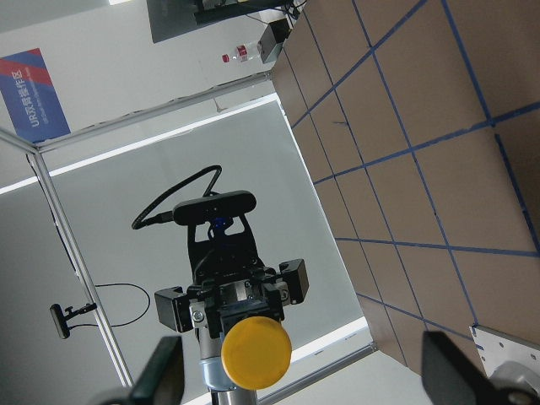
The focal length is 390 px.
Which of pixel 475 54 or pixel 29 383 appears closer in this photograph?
pixel 475 54

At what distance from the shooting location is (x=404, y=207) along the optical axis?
1.006m

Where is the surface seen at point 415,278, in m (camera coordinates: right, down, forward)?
(0.400, 0.210, 1.093)

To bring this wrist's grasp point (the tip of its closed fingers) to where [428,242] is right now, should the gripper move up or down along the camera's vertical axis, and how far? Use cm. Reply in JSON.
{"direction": "down", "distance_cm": 4.1}

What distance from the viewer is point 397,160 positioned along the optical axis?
954mm

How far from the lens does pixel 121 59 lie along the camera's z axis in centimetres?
252.1

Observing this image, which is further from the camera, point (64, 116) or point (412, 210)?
point (64, 116)

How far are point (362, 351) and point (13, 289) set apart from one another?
1.968 metres

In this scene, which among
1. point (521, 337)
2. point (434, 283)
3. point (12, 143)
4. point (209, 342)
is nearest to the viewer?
point (209, 342)

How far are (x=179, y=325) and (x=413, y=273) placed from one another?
2.976 feet

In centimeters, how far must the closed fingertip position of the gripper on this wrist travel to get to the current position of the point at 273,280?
17.1

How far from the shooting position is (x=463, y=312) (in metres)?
0.936

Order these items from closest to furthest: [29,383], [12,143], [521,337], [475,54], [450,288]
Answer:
[475,54]
[521,337]
[450,288]
[12,143]
[29,383]

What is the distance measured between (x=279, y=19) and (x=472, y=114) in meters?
0.917

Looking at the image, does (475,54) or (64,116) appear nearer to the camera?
(475,54)

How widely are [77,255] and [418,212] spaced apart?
3.704 feet

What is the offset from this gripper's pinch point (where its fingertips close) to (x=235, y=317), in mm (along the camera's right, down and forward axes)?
(-36, 21, 107)

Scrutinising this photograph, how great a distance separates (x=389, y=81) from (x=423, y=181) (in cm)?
23.7

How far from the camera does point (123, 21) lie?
2.540 metres

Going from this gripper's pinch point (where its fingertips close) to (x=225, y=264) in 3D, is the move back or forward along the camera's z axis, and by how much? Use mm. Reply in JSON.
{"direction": "forward", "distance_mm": 230}

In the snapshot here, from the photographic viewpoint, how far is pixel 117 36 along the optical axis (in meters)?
2.526

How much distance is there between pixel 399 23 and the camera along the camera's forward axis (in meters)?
0.767

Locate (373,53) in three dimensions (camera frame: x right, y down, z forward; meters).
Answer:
(0.228, -0.335, 0.881)

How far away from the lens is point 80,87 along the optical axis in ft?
8.094

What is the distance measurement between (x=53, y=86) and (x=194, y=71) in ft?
2.873

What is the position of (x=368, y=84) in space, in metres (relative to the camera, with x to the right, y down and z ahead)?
(0.233, -0.284, 0.947)

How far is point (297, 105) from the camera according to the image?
55.92 inches
